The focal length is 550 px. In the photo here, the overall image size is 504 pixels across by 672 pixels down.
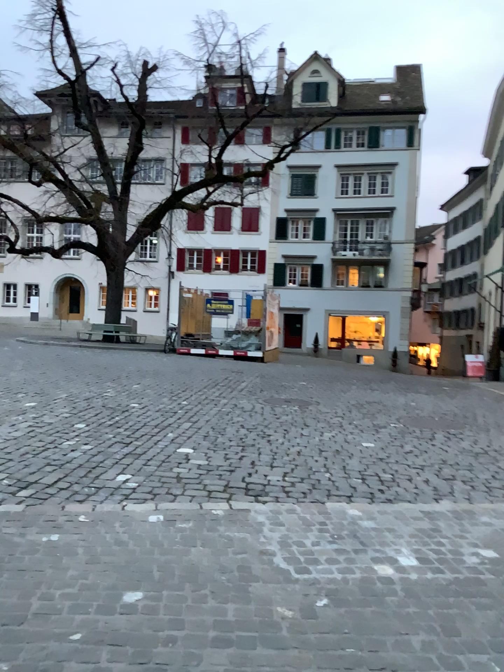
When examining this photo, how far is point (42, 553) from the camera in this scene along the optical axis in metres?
2.97

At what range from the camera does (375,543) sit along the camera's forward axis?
3.38 metres

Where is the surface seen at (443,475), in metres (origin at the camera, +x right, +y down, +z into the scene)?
(1.69, 1.28, 4.84)

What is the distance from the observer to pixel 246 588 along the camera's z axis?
2.69 m

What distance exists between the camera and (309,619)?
2465 mm

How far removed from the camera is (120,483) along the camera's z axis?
4.34 meters

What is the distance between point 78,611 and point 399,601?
4.91ft

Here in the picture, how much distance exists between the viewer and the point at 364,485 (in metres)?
4.52

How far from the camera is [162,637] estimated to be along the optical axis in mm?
2266

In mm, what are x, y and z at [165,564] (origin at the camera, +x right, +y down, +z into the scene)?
(-450, 1240, 2908)

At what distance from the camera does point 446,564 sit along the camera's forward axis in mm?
3139

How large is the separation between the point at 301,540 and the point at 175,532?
77cm

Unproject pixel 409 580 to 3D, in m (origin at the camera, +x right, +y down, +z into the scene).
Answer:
(0.84, 1.32, 2.91)

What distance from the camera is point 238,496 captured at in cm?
418
